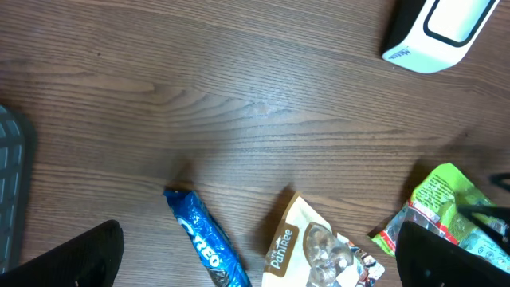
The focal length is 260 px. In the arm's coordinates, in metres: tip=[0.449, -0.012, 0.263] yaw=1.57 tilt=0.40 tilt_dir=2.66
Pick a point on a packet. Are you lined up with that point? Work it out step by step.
Packet: pixel (218, 256)
Spot straight below the gripper: (217, 149)
Gap right in the picture: about -0.002 m
Gap up in the picture: about -0.137 m
Picture right, in the arm's axes = (cos(yaw), sin(yaw)) = (cos(1.57), sin(1.57)) = (0.001, 1.000)
Picture up, in the arm's axes = (-sin(yaw), cos(yaw)) = (-1.000, 0.001)
Move = gap right * picture right + gap up * picture up = -0.002 * (0.001, 1.000) + (-0.137) * (-1.000, 0.001) = (0.137, -0.002) m
Goal = tip + move = (0.449, -0.012) + (0.137, -0.002) = (0.586, -0.014) m
Distance to move = sqrt(0.137^2 + (-0.002)^2) = 0.137 m
Lined up (within 0.02 m)? 0.137 >= 0.02, so no
